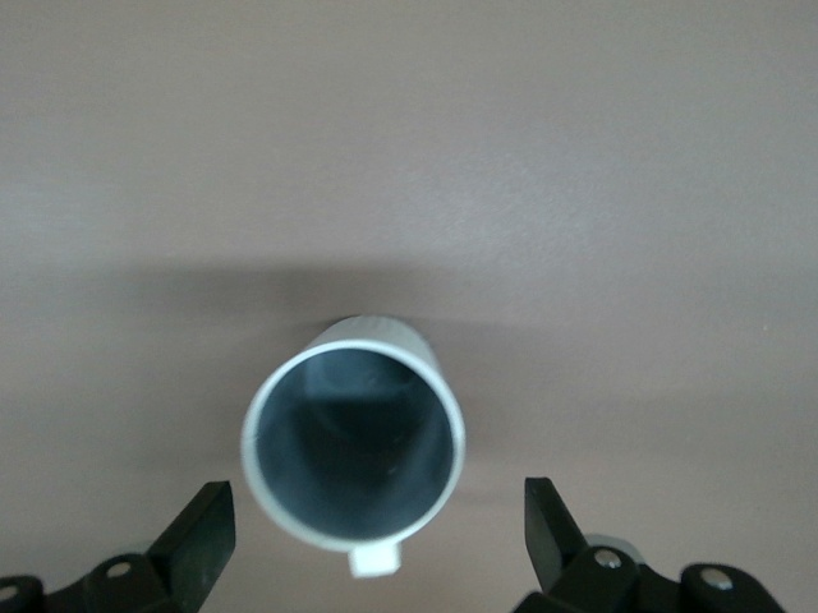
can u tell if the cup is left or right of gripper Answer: Left
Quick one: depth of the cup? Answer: Approx. 276 mm
